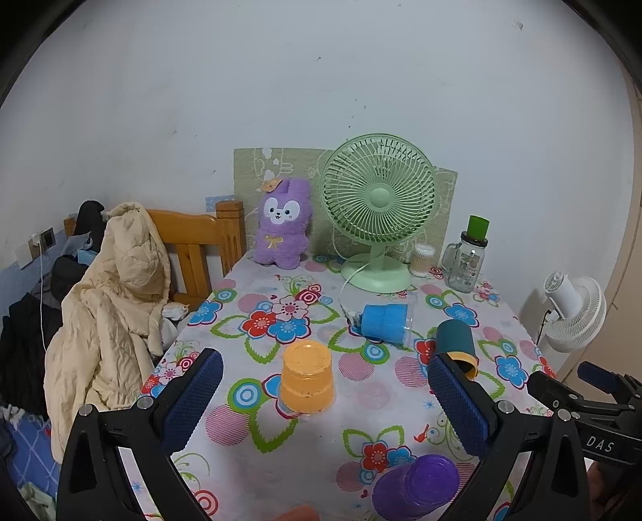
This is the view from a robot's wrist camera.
Q1. What does the plush at [286, 206] measure across? Use cm.
A1. Approx. 12.1 cm.

Q2. What's the depth to the green fan at [377, 181]? Use cm.
A2. Approx. 39.5 cm.

Q3. The plush at [286, 206] length? Use cm.
A3. Approx. 22.5 cm.

